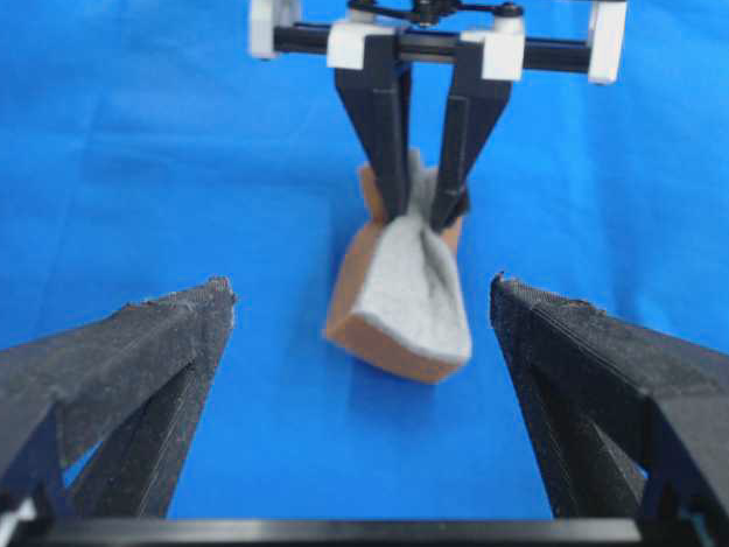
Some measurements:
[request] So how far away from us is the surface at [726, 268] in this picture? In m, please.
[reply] 0.374 meters
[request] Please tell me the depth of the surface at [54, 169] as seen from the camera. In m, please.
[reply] 0.414 meters
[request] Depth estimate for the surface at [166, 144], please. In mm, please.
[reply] 422 millimeters
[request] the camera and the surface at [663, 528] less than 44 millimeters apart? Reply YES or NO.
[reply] NO
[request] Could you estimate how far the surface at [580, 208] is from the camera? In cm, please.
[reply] 39.4 centimeters
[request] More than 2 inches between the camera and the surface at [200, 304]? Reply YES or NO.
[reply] YES
